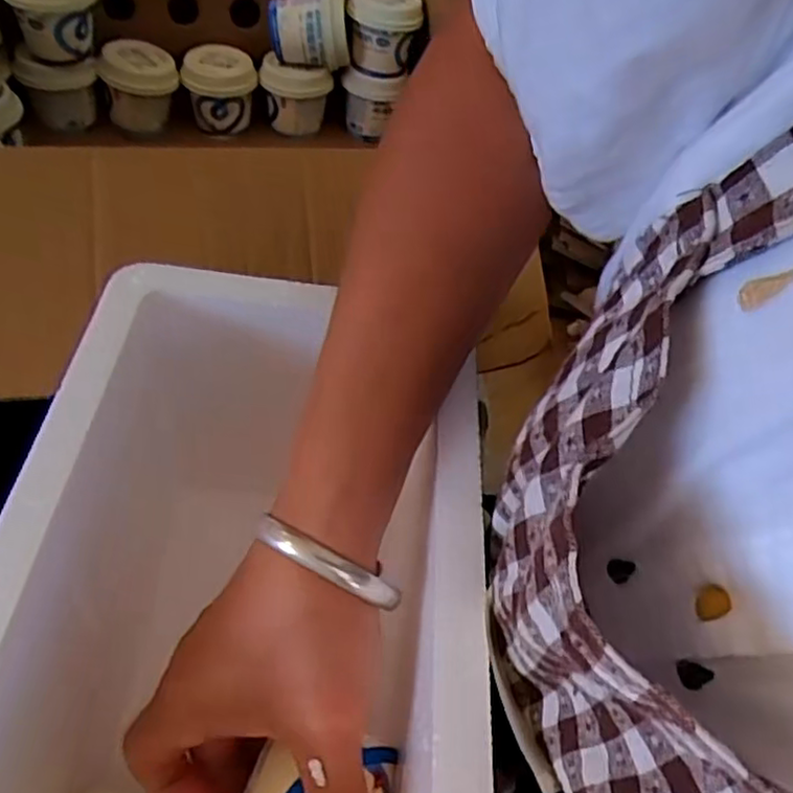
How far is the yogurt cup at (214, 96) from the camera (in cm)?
68.1
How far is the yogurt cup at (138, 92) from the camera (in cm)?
66.4
